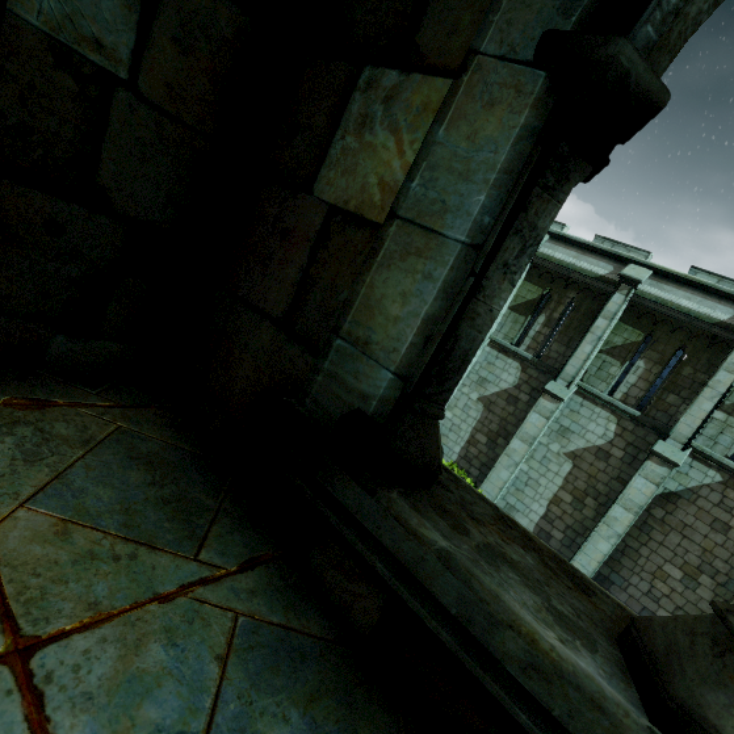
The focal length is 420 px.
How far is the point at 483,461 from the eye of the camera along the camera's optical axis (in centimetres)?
1640

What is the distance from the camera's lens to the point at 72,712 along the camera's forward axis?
72cm

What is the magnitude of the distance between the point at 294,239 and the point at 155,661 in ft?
4.04

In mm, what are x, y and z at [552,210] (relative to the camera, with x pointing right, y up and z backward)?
(472, 397, -1091)

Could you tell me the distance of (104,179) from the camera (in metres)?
1.45

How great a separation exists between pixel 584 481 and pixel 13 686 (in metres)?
16.4

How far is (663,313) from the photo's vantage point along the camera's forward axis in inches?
547

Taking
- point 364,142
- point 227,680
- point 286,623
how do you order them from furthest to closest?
point 364,142 → point 286,623 → point 227,680

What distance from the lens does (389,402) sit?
117cm

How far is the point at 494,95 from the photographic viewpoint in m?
1.08

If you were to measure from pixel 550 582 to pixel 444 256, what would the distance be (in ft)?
2.91

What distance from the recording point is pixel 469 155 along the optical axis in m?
1.10

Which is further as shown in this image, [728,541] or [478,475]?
[478,475]

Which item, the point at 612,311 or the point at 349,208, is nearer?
the point at 349,208

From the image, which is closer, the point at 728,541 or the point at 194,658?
the point at 194,658

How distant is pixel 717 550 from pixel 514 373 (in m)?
8.04

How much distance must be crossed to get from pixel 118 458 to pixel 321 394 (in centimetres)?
70

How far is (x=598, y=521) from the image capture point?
13.7 metres

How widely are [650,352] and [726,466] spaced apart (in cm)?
399

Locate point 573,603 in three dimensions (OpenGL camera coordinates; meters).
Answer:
(0.51, -0.59, -1.03)

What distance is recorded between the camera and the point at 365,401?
1.22m

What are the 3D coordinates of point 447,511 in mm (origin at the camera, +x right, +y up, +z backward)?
(223, -404, -1162)

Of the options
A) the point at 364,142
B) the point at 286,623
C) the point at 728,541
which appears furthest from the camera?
the point at 728,541
